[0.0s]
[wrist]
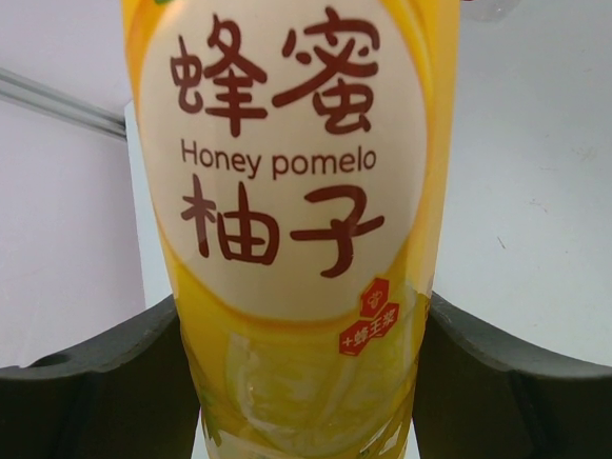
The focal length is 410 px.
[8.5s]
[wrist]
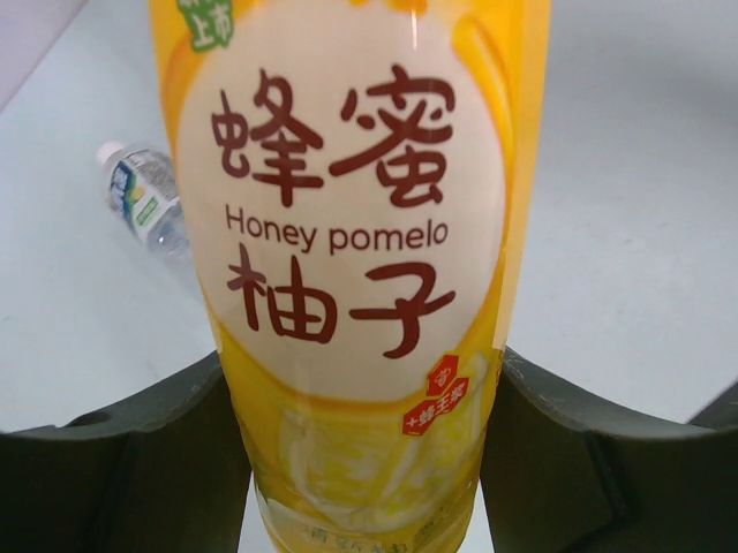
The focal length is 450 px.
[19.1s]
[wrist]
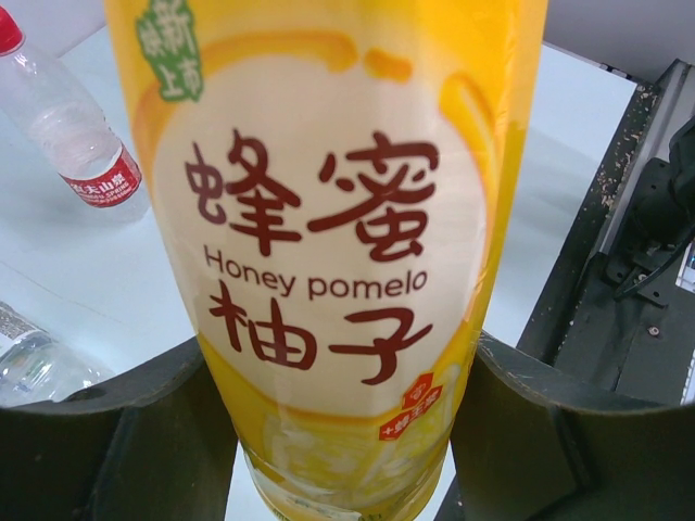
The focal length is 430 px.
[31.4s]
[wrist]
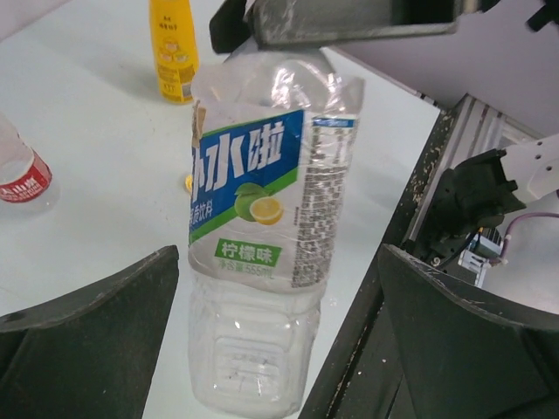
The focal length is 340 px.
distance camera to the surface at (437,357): 4 inches
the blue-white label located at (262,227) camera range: 5 inches
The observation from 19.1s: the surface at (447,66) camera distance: 2 inches
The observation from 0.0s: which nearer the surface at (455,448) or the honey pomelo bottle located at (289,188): The honey pomelo bottle located at (289,188)
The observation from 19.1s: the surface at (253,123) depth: 2 inches
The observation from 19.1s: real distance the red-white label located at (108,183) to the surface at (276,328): 17 inches
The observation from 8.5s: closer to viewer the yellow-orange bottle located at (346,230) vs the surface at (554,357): The yellow-orange bottle located at (346,230)
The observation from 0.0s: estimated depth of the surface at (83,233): 25 inches
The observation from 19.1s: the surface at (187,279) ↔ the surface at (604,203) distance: 23 inches
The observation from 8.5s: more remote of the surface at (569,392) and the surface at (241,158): The surface at (569,392)
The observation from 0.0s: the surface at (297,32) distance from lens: 2 inches
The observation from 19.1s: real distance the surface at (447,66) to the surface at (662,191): 20 inches
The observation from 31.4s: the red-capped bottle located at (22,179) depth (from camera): 15 inches
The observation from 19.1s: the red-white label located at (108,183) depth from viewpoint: 16 inches
